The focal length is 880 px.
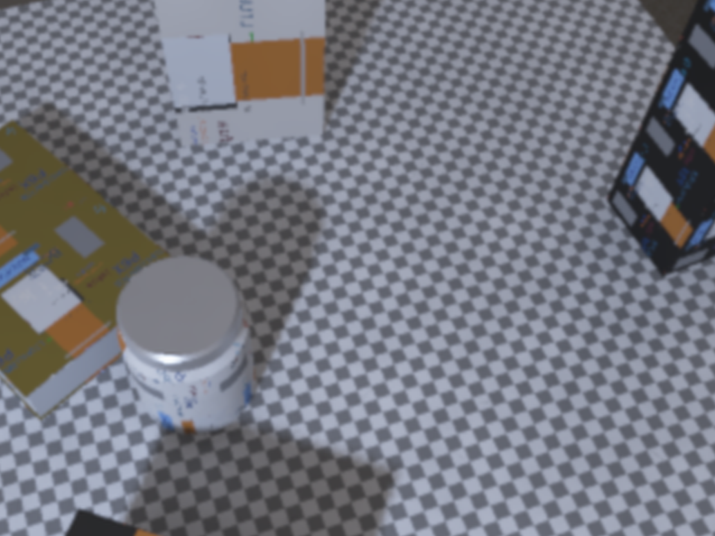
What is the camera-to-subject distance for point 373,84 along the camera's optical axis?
675mm

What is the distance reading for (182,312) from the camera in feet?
1.472

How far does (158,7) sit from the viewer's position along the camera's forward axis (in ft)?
1.741

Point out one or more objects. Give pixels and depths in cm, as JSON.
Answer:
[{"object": "jar", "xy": [187, 344], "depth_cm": 43.9}, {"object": "book", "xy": [16, 261], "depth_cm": 53.4}, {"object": "box", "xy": [240, 3], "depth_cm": 53.7}]

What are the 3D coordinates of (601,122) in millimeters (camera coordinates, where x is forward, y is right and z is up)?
(663, 180, 107)

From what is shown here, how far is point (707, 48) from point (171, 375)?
33.3 cm

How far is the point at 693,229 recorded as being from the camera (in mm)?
544

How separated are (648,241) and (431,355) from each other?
0.550ft

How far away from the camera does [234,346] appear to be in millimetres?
459

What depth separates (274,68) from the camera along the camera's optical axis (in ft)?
1.915

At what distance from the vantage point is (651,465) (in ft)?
1.688

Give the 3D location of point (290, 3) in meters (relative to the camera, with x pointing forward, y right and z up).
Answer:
(0.542, -0.041, 0.160)

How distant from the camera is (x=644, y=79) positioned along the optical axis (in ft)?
2.259
